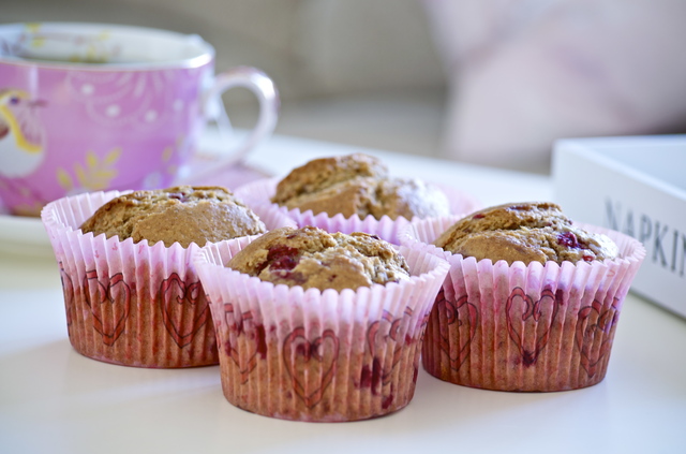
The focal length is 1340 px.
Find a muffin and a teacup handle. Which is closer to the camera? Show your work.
Muffin: at (319, 321), depth ≈ 39.3 cm
Teacup handle: at (265, 107), depth ≈ 58.2 cm
Compare the depths: 39.3 < 58.2
Answer: muffin
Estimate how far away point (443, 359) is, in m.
0.435
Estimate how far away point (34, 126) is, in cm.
52.4
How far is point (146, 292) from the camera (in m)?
0.435
